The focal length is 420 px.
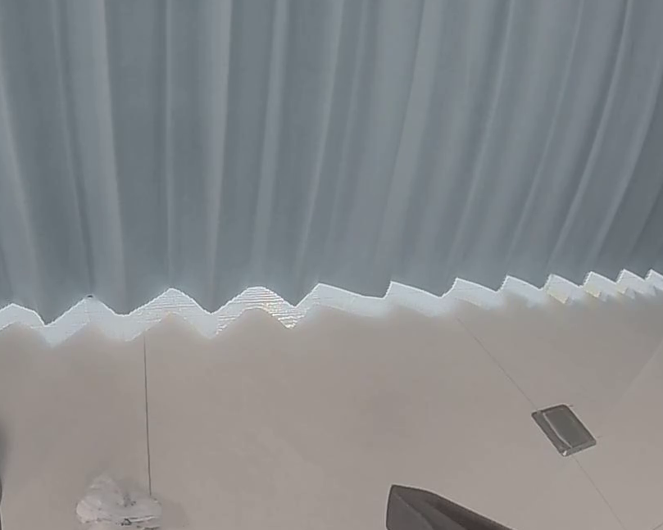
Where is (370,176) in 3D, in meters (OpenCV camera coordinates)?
(0.087, -0.188, 0.932)

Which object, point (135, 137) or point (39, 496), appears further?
point (135, 137)

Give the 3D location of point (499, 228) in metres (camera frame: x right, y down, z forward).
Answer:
(0.437, -0.096, 1.116)

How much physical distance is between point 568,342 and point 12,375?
1326 mm

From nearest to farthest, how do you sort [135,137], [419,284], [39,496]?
[39,496] < [135,137] < [419,284]

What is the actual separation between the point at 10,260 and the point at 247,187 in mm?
534

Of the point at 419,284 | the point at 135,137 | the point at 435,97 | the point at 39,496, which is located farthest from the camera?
the point at 419,284

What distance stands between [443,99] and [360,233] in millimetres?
341

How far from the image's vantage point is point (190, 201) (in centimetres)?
81.4

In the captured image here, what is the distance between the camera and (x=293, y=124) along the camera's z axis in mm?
815

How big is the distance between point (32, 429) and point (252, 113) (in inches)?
27.56

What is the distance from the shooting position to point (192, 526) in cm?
51.2

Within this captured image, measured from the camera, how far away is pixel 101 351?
0.77 m

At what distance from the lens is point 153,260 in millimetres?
855

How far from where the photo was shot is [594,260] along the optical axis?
4.290 ft

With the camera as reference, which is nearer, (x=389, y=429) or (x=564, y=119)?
(x=389, y=429)

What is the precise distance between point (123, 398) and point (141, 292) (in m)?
0.25

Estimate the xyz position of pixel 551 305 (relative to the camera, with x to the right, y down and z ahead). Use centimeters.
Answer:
(66.0, 11.0, 124.9)

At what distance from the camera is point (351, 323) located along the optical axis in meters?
1.01

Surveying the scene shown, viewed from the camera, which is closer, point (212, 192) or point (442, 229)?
point (212, 192)

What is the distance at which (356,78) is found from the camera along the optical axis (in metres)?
0.81

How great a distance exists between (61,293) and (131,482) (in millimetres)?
457

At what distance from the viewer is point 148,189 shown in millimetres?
779
